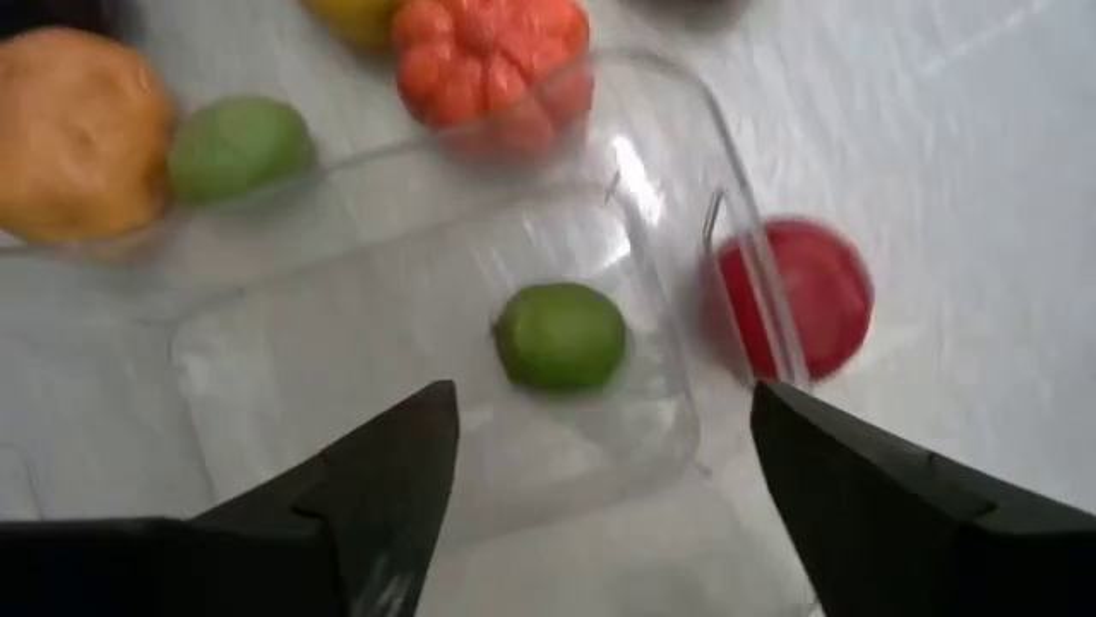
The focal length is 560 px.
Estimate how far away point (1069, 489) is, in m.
0.245
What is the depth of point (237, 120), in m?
0.223
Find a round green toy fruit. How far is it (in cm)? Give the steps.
Location: (560, 328)
Endpoints: (560, 283), (560, 391)
Apparent size = 391 - 283 = 108 px
Physical size: about 4.3 cm
Depth = focal length * physical size / apparent size = 560 * 4.3 / 108 = 22.3 cm
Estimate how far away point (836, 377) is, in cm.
25.0
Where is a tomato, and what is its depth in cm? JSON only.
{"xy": [819, 264], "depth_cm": 20.1}
